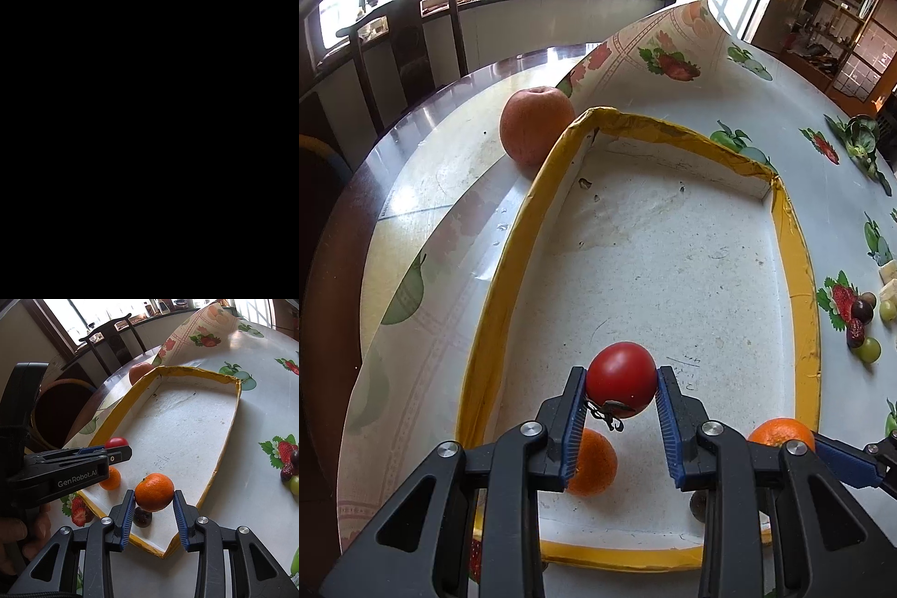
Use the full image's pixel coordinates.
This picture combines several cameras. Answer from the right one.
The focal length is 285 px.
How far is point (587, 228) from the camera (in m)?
0.197
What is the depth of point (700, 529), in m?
0.125
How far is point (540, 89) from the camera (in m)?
0.184
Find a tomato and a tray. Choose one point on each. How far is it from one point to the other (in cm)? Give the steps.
Tomato: at (621, 379), depth ≈ 10.5 cm
Tray: at (801, 275), depth ≈ 17.9 cm
Difference across the image ≈ 14.2 cm
Depth difference = 17.9 - 10.5 = 7.4 cm
Total distance = √(difference across the image² + depth difference²) = √(14.2² + 7.4²) = 16.0 cm
